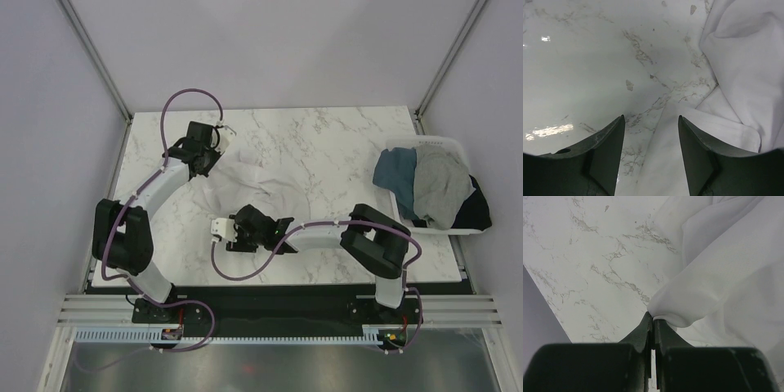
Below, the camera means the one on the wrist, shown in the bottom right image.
Query: the white cloth near [718, 265] further than 0.2 m from cam
Yes or no?
Result: no
Query: how far apart point [762, 252] and point [726, 220]
Measure in m. Number only.
Result: 0.059
Query: Camera distance of point [762, 252] in m? Number only.
Result: 0.168
Query: How long would a straight line from point [708, 305] to the white cloth near [718, 265] be in m? Number only.
Result: 0.040
